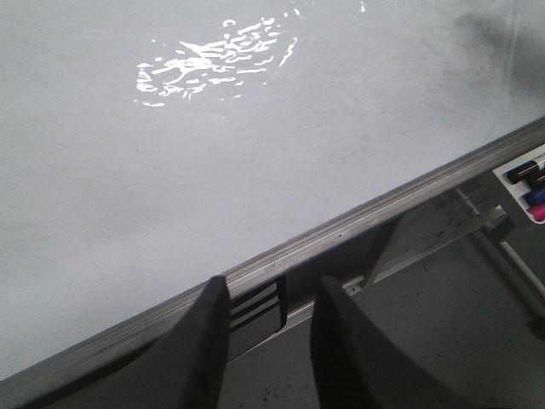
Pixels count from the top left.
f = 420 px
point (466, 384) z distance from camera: 98.0 centimeters
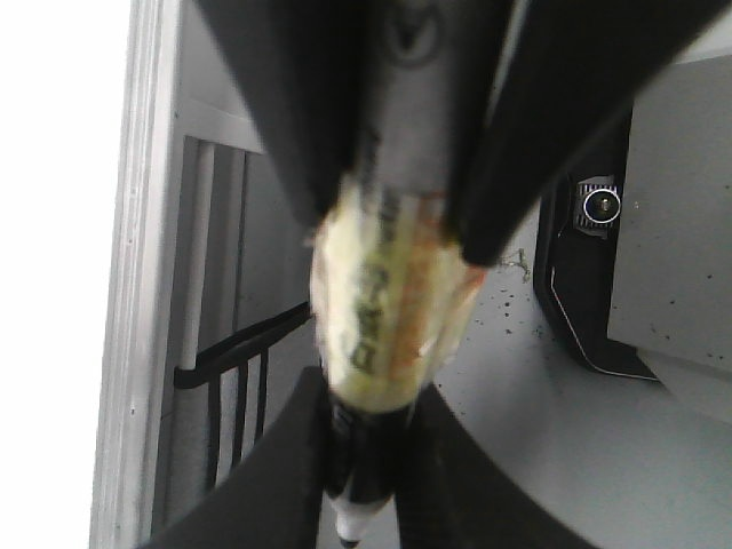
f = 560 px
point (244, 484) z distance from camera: 7.2 centimeters
